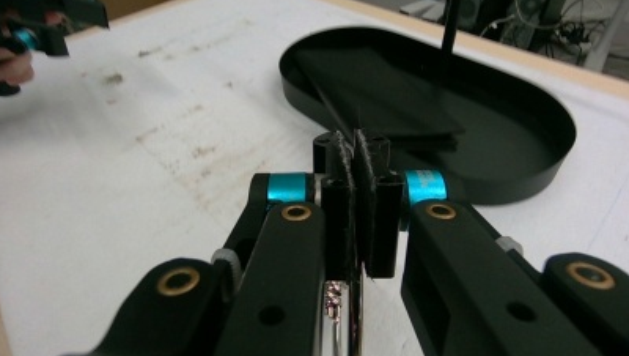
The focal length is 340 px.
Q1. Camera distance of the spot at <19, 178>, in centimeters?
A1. 31.9 centimeters

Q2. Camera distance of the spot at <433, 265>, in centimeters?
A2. 6.4 centimeters

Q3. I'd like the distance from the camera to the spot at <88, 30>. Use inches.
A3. 22.0 inches

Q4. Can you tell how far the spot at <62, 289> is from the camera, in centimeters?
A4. 23.7 centimeters

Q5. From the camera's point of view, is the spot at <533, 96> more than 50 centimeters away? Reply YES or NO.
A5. NO

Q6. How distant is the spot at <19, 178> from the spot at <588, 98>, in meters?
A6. 0.555 meters

